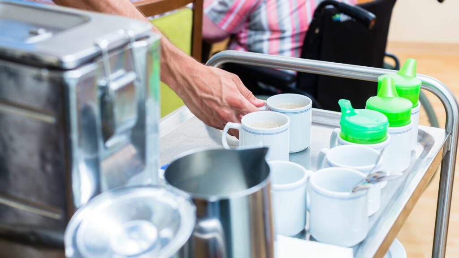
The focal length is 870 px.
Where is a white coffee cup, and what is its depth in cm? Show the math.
Pixel: (337, 207)
Opposite edges: (331, 167), (344, 245)
Size in the image = sqrt((344 - 331)^2 + (245 - 167)^2) = 79 px
True size ≈ 10.7 cm
Distance = focal length * true size / size in the image = 870 * 10.7 / 79 = 117.8 cm
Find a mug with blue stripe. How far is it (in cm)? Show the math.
Pixel: (262, 133)
Opposite edges: (225, 126), (288, 138)
Size in the image = sqrt((288 - 225)^2 + (138 - 126)^2) = 64 px
True size ≈ 9.9 cm
Distance = focal length * true size / size in the image = 870 * 9.9 / 64 = 134.6 cm
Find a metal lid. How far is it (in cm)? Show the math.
Pixel: (131, 224)
Opposite edges: (65, 235), (194, 213)
Size in the image = sqrt((194 - 65)^2 + (235 - 213)^2) = 131 px
True size ≈ 14.1 cm
Distance = focal length * true size / size in the image = 870 * 14.1 / 131 = 93.6 cm
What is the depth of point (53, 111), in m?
0.941
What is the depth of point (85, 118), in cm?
95.4
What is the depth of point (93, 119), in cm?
96.3
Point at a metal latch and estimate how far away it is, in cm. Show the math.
Pixel: (118, 94)
Opposite edges: (116, 135), (125, 32)
Size in the image = sqrt((125 - 116)^2 + (135 - 32)^2) = 103 px
True size ≈ 11.8 cm
Distance = focal length * true size / size in the image = 870 * 11.8 / 103 = 99.7 cm
